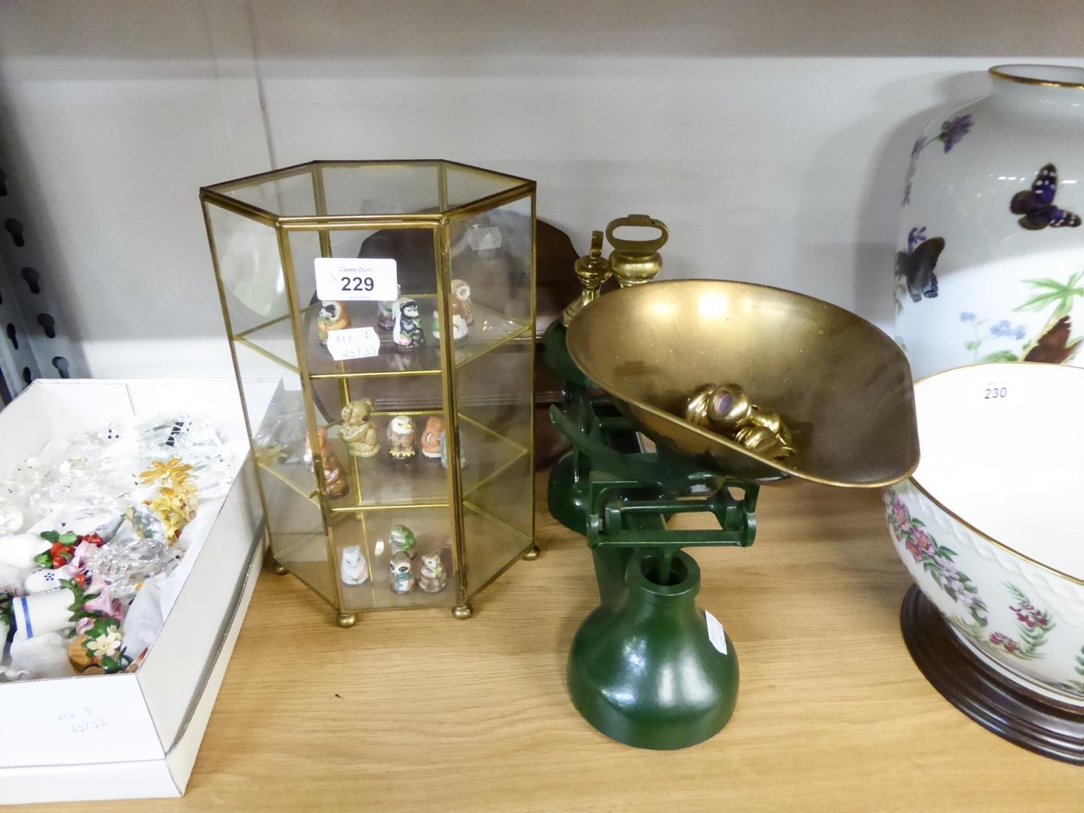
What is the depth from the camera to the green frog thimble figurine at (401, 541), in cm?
71.0
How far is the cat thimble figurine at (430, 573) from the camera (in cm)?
71.3
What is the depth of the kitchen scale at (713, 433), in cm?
57.4
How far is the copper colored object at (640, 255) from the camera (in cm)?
70.4
